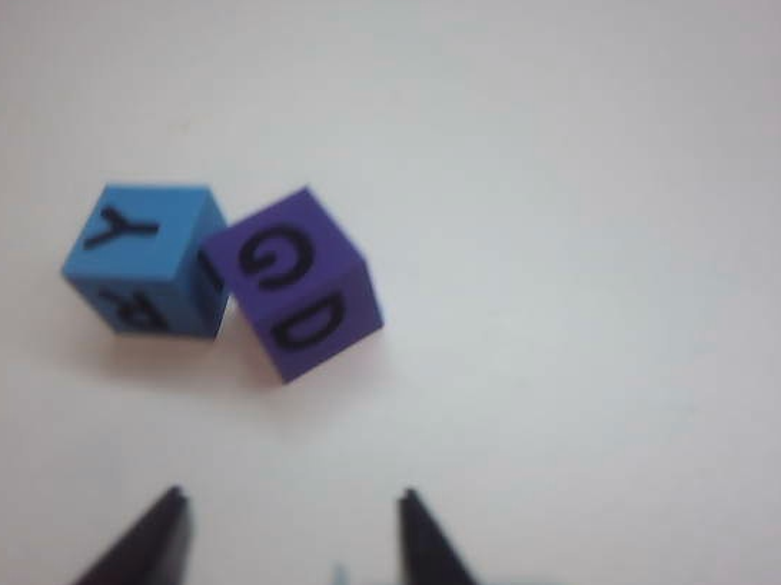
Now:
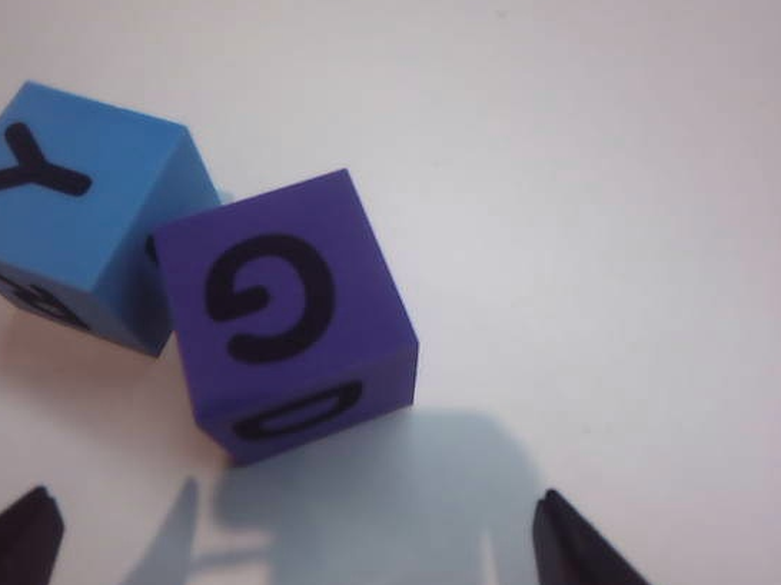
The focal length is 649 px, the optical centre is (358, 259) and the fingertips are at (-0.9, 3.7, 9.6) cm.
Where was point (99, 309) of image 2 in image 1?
[176, 297]
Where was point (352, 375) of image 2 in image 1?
[334, 286]
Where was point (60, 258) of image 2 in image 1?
[150, 266]
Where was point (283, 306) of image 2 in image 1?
[285, 259]
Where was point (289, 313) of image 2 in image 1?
[289, 262]
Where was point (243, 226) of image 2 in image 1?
[254, 227]
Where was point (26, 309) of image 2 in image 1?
[123, 331]
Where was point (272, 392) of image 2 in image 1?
[289, 301]
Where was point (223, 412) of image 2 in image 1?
[264, 321]
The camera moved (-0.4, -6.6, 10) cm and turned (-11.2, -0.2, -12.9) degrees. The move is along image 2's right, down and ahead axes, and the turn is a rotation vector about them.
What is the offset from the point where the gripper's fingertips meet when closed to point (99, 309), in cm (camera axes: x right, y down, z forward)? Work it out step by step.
Match in image 1: (176, 297)
Lens distortion: small
Without the rotation = (176, 297) rotated by (11.2, 0.2, 12.9) degrees = (186, 128)
Parallax in y = 128 - 309 = -181 px
Pixels from centre = 128 - 259 = -131 px
Depth = (focal length * move down - pixels from centre * move ahead) / parallax = (649 * (-6.6) - (-131) * 10) / (-181) = (-4283.4 - (-1310)) / (-181) = -2973.4 / (-181) = 16.4 cm
Right of the camera = (x - centre x) * depth / focal length = (99 - 358) * 16.4 / 649 = -6.5 cm
Down from the camera = (y - centre y) * depth / focal length = (309 - 259) * 16.4 / 649 = 1.3 cm
From the fingertips = (right, down, depth) - fingertips = (-6.5, 1.3, 16.4) - (-0.9, 3.7, 9.6) = (-5.6, -2.4, 6.8) cm
Between the fingers? no
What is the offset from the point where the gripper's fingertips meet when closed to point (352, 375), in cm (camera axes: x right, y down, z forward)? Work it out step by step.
Match in image 1: (334, 286)
Lens distortion: small
Without the rotation = (334, 286) rotated by (11.2, 0.2, 12.9) degrees = (345, 154)
Parallax in y = 154 - 375 = -221 px
Pixels from centre = 154 - 259 = -105 px
Depth = (focal length * move down - pixels from centre * move ahead) / parallax = (649 * (-6.6) - (-105) * 10) / (-221) = (-4283.4 - (-1050)) / (-221) = -3233.4 / (-221) = 14.6 cm
Right of the camera = (x - centre x) * depth / focal length = (352 - 358) * 14.6 / 649 = -0.1 cm
Down from the camera = (y - centre y) * depth / focal length = (375 - 259) * 14.6 / 649 = 2.6 cm
From the fingertips = (right, down, depth) - fingertips = (-0.1, 2.6, 14.6) - (-0.9, 3.7, 9.6) = (0.8, -1.1, 5.0) cm
Between the fingers? no
